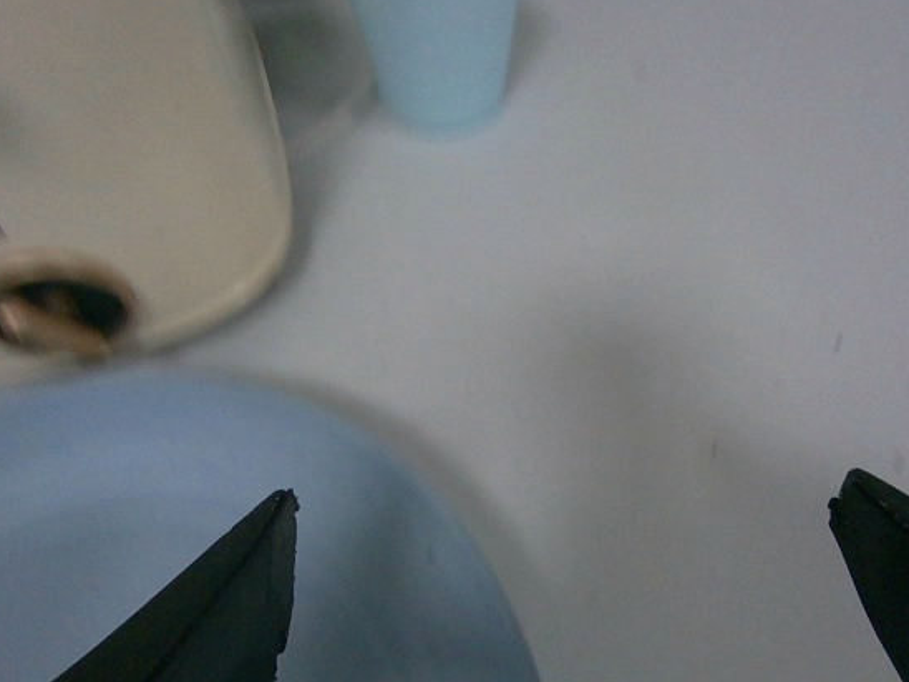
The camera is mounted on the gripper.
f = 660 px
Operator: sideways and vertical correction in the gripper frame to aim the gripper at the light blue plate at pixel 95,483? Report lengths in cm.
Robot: left 12.2 / down 6.0
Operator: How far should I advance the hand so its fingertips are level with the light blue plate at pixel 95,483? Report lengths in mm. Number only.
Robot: 69
